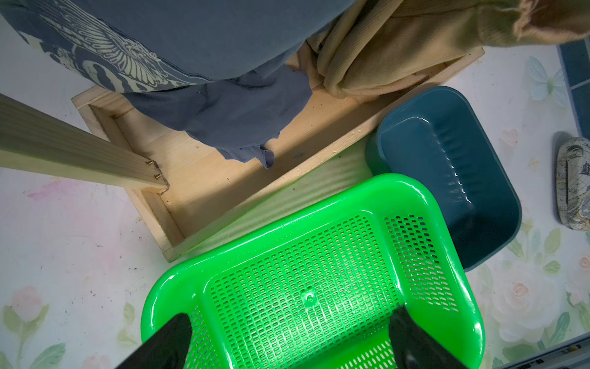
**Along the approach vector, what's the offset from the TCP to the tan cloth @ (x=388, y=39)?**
Still 219 mm.

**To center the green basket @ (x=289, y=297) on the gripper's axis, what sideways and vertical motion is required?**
To line the gripper up with the green basket @ (x=289, y=297) in its own frame, it should move 3 mm right and 192 mm down.

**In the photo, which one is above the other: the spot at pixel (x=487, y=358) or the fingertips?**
In the photo, the fingertips are above the spot at pixel (x=487, y=358).

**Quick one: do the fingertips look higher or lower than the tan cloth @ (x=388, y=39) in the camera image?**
In the camera image, the fingertips appear lower than the tan cloth @ (x=388, y=39).

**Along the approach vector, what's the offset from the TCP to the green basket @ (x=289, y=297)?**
Still 164 mm.

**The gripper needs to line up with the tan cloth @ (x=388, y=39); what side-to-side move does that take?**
Roughly 112 mm right for the tan cloth @ (x=388, y=39).

